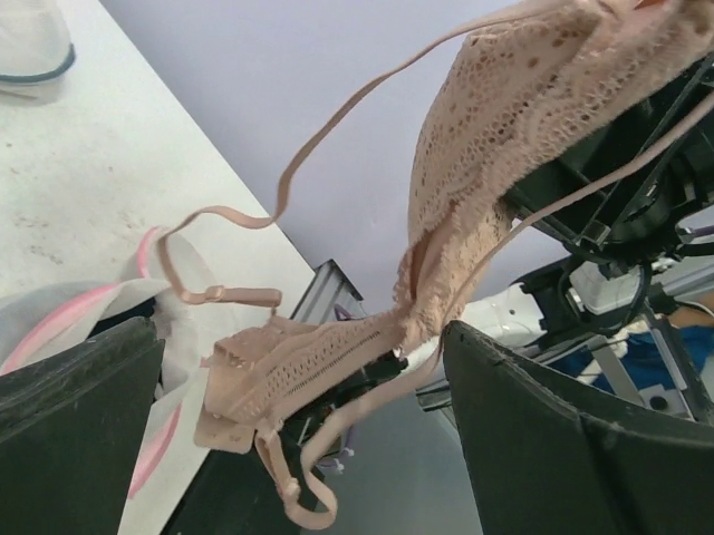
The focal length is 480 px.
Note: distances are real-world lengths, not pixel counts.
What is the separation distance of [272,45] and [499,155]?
66.4 centimetres

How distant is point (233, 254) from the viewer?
624 mm

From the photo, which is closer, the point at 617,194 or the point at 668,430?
the point at 668,430

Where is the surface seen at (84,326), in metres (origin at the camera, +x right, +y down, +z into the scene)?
(-0.185, 0.040, 0.311)

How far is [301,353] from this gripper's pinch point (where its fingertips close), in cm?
5.6

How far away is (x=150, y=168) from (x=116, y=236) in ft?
0.428

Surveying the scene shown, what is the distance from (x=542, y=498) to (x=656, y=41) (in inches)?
3.47

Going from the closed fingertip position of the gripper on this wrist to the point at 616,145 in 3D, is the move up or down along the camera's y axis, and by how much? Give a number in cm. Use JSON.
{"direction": "up", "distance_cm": 7.1}

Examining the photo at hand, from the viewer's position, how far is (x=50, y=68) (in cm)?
45.7

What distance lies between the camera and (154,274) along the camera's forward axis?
493 millimetres

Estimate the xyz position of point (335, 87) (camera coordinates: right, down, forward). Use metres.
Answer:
(-0.032, -0.261, 0.701)

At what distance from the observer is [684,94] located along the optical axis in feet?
0.695

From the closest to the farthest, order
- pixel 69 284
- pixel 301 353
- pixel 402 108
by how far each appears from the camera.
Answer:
pixel 301 353, pixel 69 284, pixel 402 108

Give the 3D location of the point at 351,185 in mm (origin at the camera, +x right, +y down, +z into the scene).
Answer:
(-9, -129, 764)

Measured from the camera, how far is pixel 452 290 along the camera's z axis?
0.146m

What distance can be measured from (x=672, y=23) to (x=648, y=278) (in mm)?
283

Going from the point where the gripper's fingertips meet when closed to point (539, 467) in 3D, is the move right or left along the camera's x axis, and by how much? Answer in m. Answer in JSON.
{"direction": "right", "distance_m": 0.050}

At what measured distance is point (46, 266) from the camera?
1.295ft

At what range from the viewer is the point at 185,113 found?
0.695 meters

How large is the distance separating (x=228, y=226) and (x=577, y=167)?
1.676ft

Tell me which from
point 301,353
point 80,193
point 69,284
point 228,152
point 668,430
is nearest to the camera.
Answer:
point 668,430

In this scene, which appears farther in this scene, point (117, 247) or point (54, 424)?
point (117, 247)

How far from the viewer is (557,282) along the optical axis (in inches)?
22.97

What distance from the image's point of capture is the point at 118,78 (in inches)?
23.75

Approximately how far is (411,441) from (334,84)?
1.832 ft

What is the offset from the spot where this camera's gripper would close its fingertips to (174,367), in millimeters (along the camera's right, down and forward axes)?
(-125, 60, 218)

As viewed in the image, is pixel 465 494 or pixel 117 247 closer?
pixel 117 247
